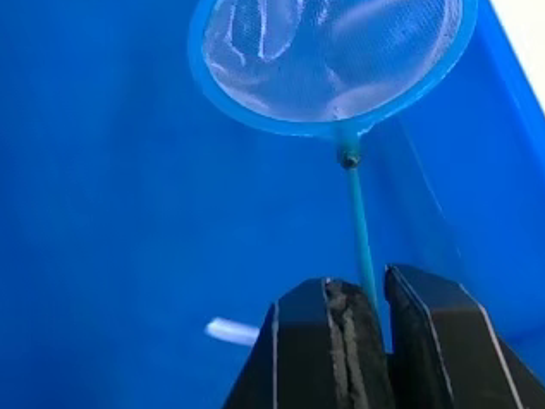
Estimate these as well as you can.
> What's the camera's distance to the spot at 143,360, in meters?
Looks like 0.185 m.
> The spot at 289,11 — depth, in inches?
It's 7.2 in away.
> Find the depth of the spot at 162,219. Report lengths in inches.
The camera is 8.1 in from the spot at 162,219.
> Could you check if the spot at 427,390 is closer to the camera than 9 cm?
yep
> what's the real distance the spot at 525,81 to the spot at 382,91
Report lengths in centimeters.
Estimated: 6.1 cm.
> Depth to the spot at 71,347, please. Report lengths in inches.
That's 7.1 in.
